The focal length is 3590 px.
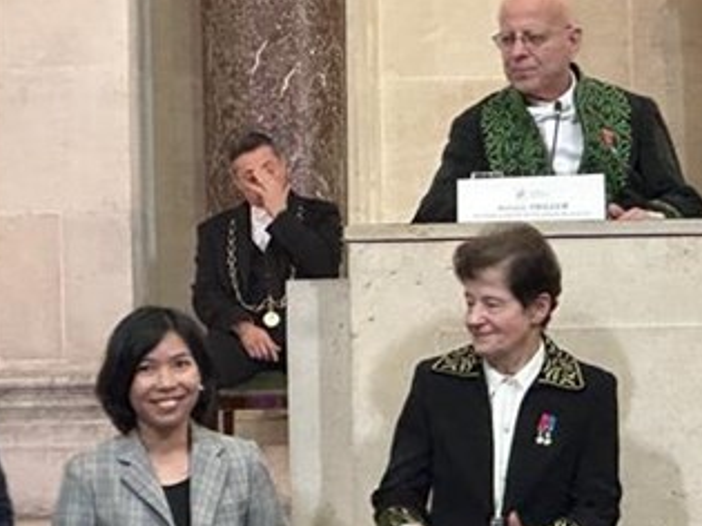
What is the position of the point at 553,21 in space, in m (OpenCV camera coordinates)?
(0.46, -0.55, 8.25)

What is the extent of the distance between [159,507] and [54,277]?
168 inches

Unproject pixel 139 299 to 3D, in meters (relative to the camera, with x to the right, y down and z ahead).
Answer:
(-0.70, 0.12, 11.89)

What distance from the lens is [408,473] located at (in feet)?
25.3

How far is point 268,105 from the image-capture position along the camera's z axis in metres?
12.0

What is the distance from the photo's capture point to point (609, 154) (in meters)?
8.44

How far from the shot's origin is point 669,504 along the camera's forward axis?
27.7 feet

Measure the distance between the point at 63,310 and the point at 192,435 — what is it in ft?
13.6

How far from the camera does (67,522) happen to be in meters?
7.59

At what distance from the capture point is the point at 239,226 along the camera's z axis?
35.2 feet

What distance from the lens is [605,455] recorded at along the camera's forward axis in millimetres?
7624

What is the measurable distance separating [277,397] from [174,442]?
2.83m

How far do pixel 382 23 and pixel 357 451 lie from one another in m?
4.80

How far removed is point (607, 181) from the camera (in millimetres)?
8499

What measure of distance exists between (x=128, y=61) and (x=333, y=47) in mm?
740

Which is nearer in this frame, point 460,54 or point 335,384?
point 335,384

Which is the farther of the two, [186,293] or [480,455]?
[186,293]

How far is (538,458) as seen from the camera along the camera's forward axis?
7.58 metres

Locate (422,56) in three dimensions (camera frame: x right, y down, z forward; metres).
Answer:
(0.26, -0.76, 13.19)

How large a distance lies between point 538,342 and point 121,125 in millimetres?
4268

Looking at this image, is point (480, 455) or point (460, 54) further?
point (460, 54)
